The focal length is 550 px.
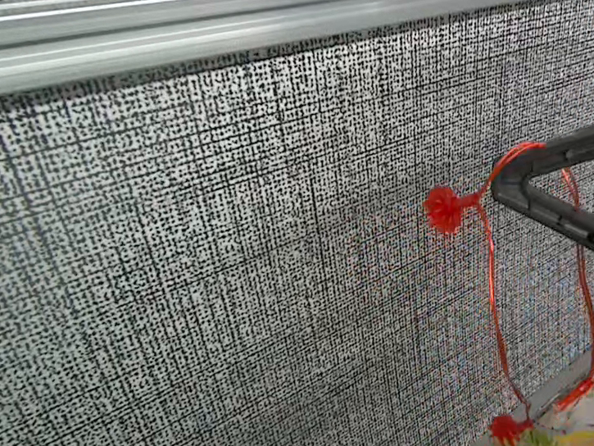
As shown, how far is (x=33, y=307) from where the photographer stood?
36.5cm

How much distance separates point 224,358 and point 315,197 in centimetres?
12.7

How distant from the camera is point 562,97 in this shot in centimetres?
48.7

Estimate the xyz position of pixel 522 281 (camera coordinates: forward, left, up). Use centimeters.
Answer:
(56.2, -24.6, -6.2)

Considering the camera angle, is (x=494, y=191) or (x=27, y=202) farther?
(x=27, y=202)

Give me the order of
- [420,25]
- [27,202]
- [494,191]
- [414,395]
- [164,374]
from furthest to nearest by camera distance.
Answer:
1. [414,395]
2. [164,374]
3. [420,25]
4. [27,202]
5. [494,191]

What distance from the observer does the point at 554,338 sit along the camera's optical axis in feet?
2.067

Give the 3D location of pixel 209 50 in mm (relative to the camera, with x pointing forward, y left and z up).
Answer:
(316, 40, 85)

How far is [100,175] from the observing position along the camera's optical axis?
1.148ft

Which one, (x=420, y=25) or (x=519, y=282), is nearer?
(x=420, y=25)

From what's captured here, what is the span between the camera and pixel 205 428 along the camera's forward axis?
1.476 ft

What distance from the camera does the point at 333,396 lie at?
0.497m

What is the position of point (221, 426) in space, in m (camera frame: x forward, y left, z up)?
(0.456, 0.048, -0.144)

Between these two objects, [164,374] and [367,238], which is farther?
[367,238]

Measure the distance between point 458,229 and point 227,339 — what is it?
0.705 feet

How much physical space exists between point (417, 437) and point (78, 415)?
1.042 feet

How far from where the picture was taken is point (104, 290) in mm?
377

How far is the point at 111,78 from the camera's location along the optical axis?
331 millimetres

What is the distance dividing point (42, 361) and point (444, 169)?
11.70 inches

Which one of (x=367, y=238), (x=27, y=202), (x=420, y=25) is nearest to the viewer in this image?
(x=27, y=202)

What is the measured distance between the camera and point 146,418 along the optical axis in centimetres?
42.4

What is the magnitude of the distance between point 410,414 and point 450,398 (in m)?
0.053

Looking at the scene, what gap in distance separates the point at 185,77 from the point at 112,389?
19.3 cm
